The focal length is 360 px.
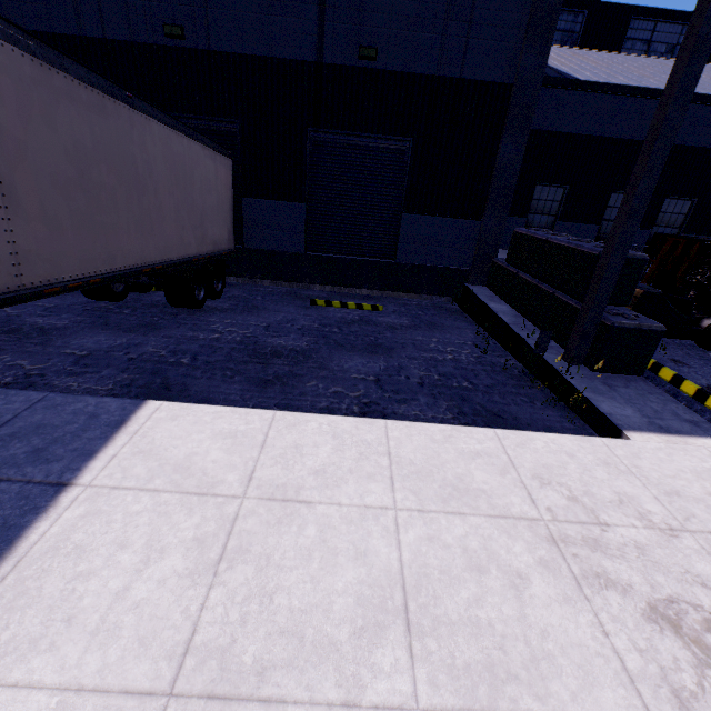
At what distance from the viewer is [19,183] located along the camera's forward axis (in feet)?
13.0

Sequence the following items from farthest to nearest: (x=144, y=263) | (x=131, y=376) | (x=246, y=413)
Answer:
(x=144, y=263)
(x=131, y=376)
(x=246, y=413)

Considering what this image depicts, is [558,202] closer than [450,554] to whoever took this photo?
No

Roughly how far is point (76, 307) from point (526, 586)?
402 inches

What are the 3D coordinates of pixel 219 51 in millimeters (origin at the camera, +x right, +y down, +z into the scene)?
(-3598, -8033, 9398)

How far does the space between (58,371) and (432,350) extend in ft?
22.1

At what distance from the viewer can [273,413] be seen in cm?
398

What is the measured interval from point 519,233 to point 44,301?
1214cm

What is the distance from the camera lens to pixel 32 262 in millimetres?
4211

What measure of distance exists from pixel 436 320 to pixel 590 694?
8.95 m

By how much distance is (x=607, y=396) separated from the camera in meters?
5.60

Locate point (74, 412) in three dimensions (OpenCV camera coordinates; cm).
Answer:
(-290, 59, 368)

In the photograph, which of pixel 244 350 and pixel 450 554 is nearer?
pixel 450 554

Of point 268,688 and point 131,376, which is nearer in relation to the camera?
point 268,688

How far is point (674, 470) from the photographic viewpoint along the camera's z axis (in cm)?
373

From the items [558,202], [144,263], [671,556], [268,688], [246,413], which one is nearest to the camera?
[268,688]

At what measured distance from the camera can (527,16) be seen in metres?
9.02

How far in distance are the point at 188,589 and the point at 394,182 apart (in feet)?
36.7

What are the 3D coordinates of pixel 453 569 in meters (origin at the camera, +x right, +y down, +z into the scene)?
(0.70, 1.51, 2.52)

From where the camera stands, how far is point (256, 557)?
8.09 ft

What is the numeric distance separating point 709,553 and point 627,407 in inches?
115

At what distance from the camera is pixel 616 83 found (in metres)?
9.46

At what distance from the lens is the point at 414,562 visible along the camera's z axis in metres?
2.54
